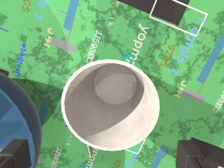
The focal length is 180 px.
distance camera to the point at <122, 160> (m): 0.27
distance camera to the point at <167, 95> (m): 0.24
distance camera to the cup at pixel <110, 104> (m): 0.24
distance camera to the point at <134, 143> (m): 0.17
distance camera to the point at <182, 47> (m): 0.22
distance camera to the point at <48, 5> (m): 0.22
